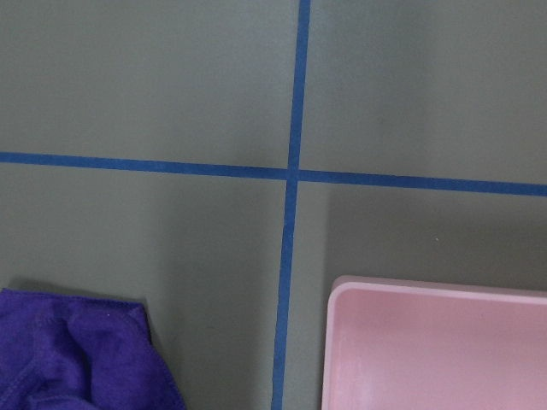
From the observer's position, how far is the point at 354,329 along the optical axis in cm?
33.7

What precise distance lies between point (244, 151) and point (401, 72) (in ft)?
0.503

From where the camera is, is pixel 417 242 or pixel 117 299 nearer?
pixel 417 242

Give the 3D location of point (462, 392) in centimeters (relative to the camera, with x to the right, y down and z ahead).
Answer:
(15.6, 15.7, 32.6)

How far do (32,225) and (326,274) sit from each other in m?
0.275

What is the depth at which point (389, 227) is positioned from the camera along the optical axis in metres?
0.341

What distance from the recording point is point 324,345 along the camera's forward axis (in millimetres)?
342

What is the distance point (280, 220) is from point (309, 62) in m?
0.143

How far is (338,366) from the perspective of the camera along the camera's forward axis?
0.337 metres

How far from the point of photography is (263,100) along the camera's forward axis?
35.4 centimetres

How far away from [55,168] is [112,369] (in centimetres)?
18.9

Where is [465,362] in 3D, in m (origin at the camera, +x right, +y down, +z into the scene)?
(0.158, 0.132, 0.327)

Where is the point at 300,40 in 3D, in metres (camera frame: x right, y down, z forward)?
(0.023, -0.146, 0.353)

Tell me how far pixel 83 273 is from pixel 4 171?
0.408 feet

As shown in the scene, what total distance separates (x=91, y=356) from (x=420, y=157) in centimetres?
33.5

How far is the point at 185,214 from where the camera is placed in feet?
1.170

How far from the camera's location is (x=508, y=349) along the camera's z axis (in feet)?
1.065

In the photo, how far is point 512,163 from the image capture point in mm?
334

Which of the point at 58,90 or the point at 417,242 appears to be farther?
the point at 58,90

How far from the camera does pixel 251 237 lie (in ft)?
1.150

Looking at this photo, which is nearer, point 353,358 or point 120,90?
point 353,358
